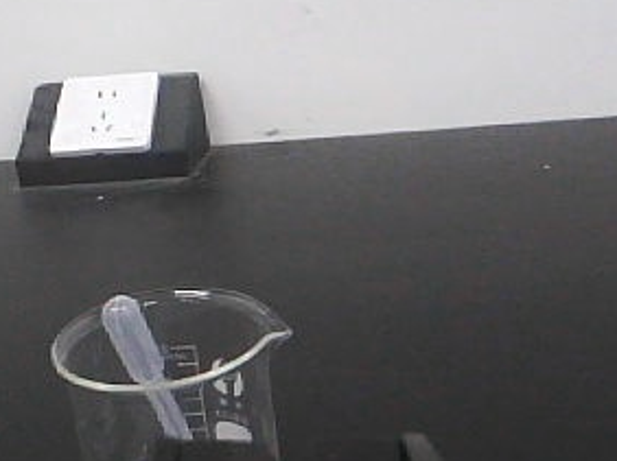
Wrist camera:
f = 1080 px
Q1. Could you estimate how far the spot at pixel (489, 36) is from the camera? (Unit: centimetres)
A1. Looks like 89.7 centimetres.

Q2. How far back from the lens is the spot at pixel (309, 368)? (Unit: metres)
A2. 0.542 metres, roughly.

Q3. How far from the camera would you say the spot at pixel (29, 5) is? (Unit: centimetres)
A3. 92.4 centimetres or so.

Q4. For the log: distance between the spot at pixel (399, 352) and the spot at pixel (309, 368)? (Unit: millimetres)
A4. 46 millimetres or so.

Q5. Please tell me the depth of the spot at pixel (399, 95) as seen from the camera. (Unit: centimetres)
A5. Depth: 92.3 centimetres.

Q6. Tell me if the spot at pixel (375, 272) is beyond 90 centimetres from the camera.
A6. no

